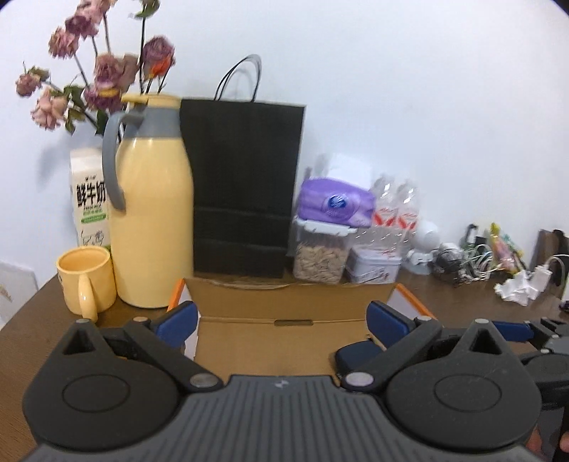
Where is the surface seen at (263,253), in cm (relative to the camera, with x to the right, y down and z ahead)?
(-3.7, 2.8, 50.1)

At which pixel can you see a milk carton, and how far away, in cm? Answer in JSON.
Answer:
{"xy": [89, 199], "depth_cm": 37.7}

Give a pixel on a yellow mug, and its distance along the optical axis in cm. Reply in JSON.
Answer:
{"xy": [85, 277], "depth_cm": 28.4}

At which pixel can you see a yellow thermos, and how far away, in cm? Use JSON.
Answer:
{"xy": [153, 220], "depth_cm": 32.7}

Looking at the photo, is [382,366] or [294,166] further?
[294,166]

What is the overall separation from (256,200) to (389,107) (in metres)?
0.387

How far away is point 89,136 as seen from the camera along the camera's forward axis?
19.15 inches

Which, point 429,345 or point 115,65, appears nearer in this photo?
point 429,345

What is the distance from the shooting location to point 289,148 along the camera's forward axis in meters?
0.440

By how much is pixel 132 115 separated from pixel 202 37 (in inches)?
13.26

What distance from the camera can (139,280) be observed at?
34.4 centimetres

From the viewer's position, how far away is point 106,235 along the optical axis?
423mm

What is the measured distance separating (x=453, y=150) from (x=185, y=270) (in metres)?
0.697

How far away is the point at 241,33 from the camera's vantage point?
17.69 inches

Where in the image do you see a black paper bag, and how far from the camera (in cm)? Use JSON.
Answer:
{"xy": [245, 185], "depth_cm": 46.4}

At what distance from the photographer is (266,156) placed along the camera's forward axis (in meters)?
0.447

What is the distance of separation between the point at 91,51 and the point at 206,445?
0.779 m

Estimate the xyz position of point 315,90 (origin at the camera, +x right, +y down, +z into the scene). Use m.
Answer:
(0.071, -0.321, 0.511)

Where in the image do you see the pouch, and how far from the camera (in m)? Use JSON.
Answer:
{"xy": [356, 352], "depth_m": 0.296}

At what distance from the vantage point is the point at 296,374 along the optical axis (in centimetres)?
29.5

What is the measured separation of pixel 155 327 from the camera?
0.097 meters

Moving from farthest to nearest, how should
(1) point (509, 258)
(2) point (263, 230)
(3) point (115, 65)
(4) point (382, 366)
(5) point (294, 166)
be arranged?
(1) point (509, 258) → (2) point (263, 230) → (5) point (294, 166) → (3) point (115, 65) → (4) point (382, 366)
